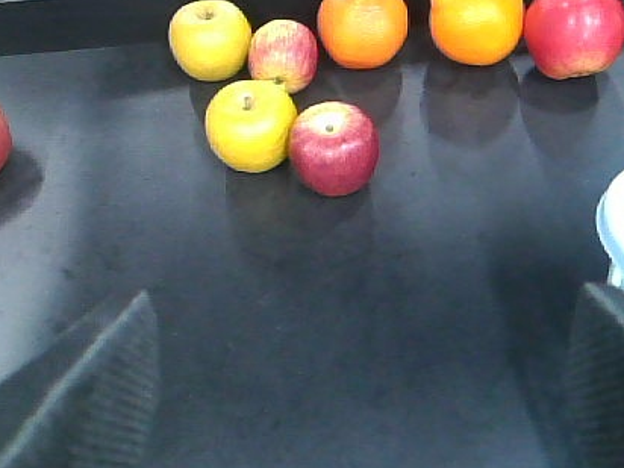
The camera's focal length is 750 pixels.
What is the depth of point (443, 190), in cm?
64.9
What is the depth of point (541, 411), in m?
0.515
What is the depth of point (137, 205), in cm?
64.9
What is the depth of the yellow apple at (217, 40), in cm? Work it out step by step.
Actual size ≈ 7.7 cm
Endpoints: (168, 40), (250, 40)
Size in pixels = 250 − 168 = 82 px
Distance = focal length × actual size ÷ size in pixels = 750 × 7.7 ÷ 82 = 70.4 cm
